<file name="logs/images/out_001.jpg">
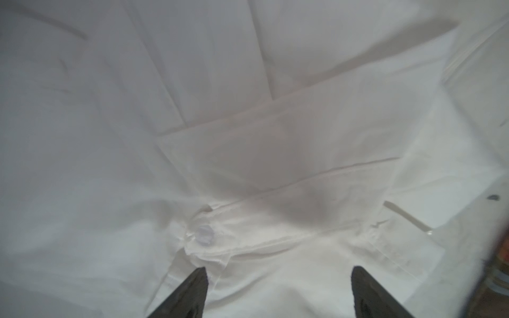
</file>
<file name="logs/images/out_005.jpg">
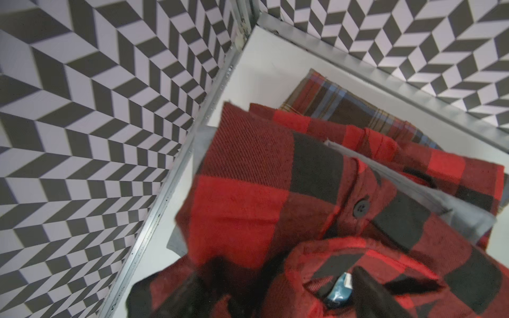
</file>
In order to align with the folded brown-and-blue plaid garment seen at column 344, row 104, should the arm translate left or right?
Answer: Hmm, right.
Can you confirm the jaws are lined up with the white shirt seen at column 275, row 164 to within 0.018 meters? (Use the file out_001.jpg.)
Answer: No.
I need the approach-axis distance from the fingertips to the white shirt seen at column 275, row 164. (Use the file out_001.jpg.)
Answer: 0.039 meters more.
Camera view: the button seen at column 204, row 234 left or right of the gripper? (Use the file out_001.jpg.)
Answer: The button seen at column 204, row 234? left.
